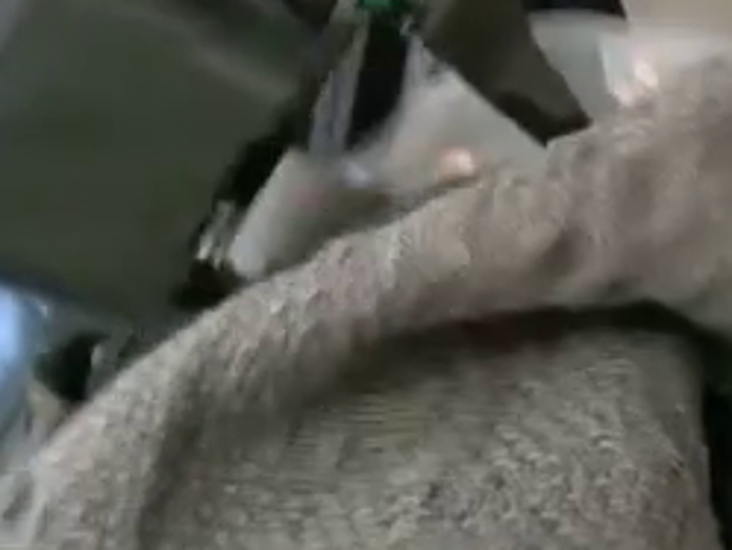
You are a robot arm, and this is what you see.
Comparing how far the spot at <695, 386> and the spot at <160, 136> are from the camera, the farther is the spot at <160, 136>.
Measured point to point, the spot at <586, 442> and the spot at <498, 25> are 131 mm apart.
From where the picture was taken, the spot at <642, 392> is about 81 mm away.
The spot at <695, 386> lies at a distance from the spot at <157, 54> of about 86 mm.
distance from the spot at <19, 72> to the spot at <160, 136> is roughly 19 mm
